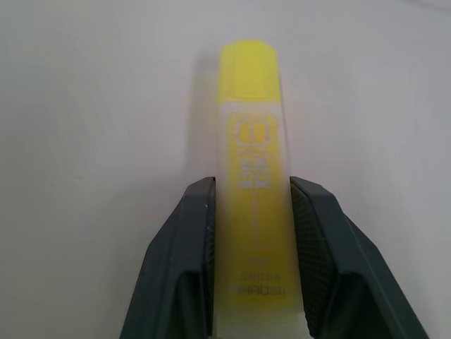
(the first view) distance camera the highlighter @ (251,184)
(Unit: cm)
8.4 cm
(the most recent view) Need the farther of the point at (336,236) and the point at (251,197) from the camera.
The point at (251,197)
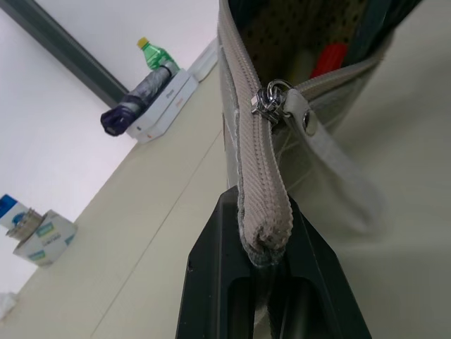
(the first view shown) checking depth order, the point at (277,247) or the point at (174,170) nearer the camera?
The point at (277,247)
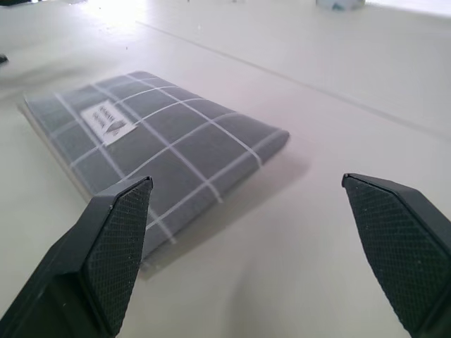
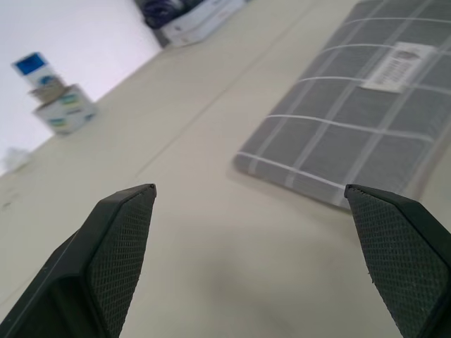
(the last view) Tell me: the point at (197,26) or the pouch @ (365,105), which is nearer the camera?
The pouch @ (365,105)
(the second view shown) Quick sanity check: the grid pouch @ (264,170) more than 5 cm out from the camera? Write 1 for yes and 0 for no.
1
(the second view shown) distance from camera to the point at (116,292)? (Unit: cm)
28.6 cm
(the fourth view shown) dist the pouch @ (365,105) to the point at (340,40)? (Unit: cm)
9.5 cm
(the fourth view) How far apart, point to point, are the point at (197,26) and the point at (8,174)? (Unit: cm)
46.2 cm
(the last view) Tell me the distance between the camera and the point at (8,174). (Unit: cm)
49.9 cm
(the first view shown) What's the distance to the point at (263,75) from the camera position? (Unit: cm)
10.2 cm
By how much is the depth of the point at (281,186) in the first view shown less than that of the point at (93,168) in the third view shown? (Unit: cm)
10.3 cm
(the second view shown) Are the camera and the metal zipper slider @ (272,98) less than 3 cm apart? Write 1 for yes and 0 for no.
0
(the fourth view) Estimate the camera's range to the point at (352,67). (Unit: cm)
22.0 cm
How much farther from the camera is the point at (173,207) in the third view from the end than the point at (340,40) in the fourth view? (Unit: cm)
7.3 cm
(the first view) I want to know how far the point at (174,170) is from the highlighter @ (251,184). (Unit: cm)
3.6 cm
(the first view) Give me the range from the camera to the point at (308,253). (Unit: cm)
6.8 cm
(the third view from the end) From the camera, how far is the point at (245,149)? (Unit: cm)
7.1 cm
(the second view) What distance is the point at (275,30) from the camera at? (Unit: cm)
14.0 cm
